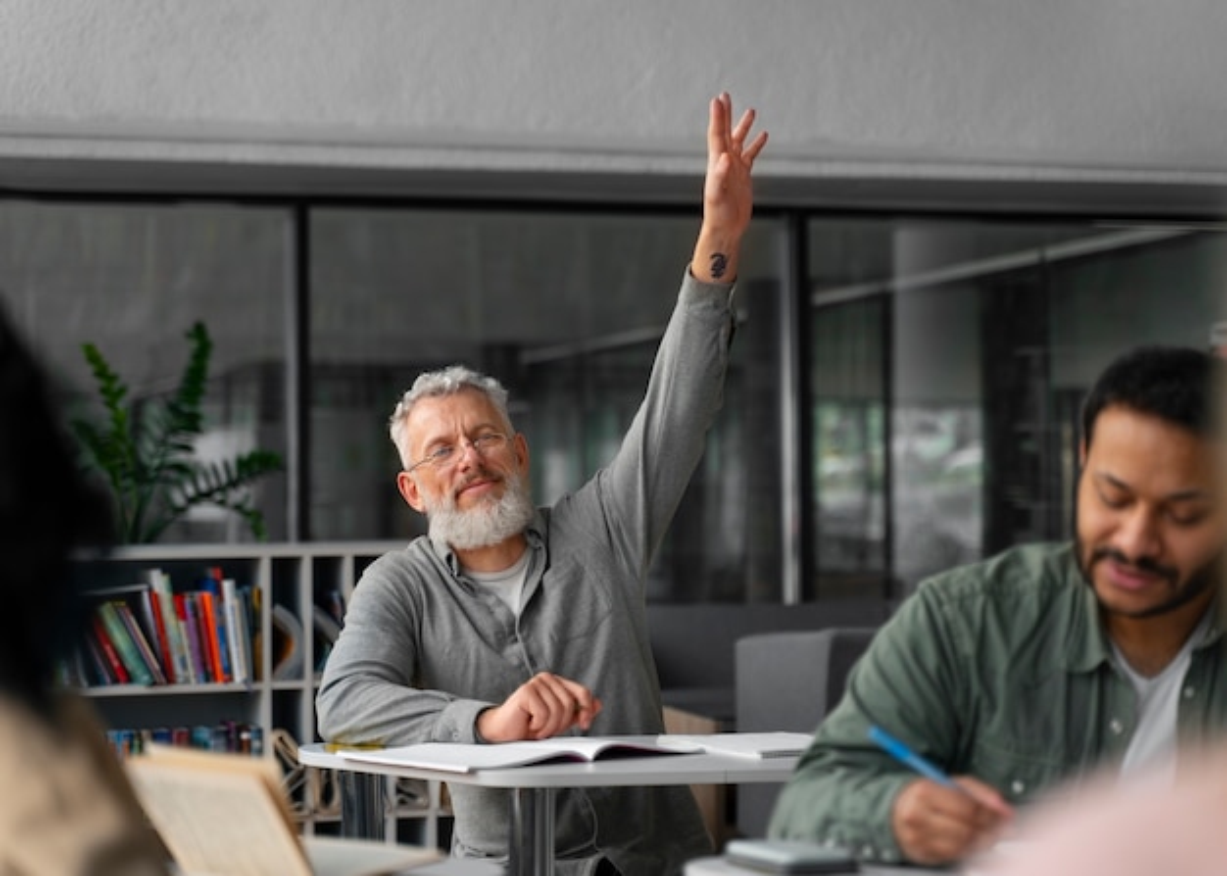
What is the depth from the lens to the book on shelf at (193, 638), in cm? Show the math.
Edge pixels: (183, 593), (204, 682)
True size across the view: about 29.7 cm
Apparent size = sqrt((204 - 183)^2 + (682 - 593)^2) = 91 px
Focal length: about 2000 px
Depth = focal length * true size / apparent size = 2000 * 29.7 / 91 = 652.7 cm
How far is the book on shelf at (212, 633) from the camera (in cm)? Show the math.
Edge pixels: (208, 569), (219, 683)
True size across the view: about 37.0 cm
Apparent size = sqrt((219 - 208)^2 + (683 - 569)^2) = 115 px
Depth = focal length * true size / apparent size = 2000 * 37.0 / 115 = 643.5 cm
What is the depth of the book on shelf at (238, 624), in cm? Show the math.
Edge pixels: (228, 579), (243, 683)
True size across the view: about 34.2 cm
Apparent size = sqrt((243 - 228)^2 + (683 - 579)^2) = 105 px
Depth = focal length * true size / apparent size = 2000 * 34.2 / 105 = 651.4 cm
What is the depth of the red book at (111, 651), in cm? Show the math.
Edge pixels: (93, 617), (126, 684)
True size across the view: about 23.9 cm
Apparent size = sqrt((126 - 93)^2 + (684 - 617)^2) = 75 px
Depth = focal length * true size / apparent size = 2000 * 23.9 / 75 = 637.3 cm
